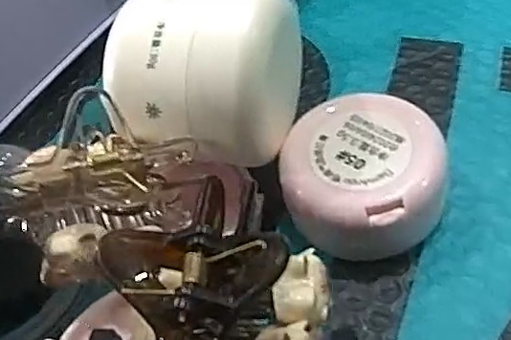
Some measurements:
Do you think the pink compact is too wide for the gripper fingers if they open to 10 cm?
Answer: No
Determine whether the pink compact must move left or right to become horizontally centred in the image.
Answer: left
